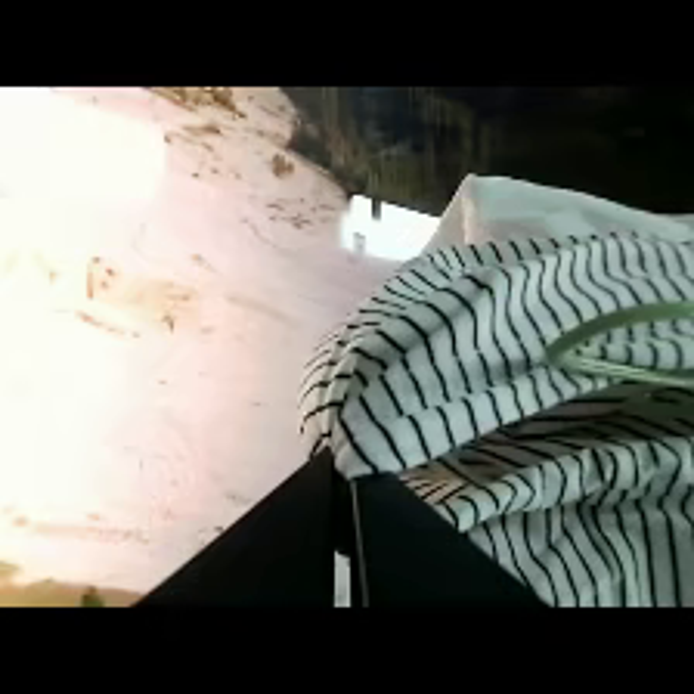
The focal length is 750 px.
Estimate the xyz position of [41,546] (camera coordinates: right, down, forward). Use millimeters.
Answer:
(-112, 75, 296)

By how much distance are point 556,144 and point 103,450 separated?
1.532 feet

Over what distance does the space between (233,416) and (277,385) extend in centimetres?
3.2

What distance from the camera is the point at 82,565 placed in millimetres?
306

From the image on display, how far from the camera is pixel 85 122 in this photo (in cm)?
31.9

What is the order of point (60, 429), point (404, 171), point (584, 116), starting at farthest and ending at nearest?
point (584, 116), point (404, 171), point (60, 429)

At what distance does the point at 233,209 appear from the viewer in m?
0.372

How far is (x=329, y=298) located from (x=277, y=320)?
4.2cm

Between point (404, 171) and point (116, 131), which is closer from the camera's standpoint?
point (116, 131)

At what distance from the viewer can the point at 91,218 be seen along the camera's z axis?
318mm

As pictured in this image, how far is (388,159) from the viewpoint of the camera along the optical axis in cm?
46.4

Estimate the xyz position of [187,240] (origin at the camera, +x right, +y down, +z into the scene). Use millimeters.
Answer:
(-65, -56, 352)

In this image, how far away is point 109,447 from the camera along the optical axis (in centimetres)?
31.7

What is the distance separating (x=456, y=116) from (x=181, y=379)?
300 mm

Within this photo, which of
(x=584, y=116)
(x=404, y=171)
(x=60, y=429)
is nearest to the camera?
(x=60, y=429)

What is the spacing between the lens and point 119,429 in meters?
0.320

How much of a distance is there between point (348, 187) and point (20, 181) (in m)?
0.195

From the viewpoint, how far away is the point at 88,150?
1.048ft

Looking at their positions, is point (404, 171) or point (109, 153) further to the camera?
point (404, 171)

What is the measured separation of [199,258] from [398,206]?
0.521 ft

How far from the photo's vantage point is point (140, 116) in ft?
1.112

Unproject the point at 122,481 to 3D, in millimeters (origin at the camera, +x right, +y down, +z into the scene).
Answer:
(-86, 53, 319)

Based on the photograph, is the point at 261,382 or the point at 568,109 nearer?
the point at 261,382
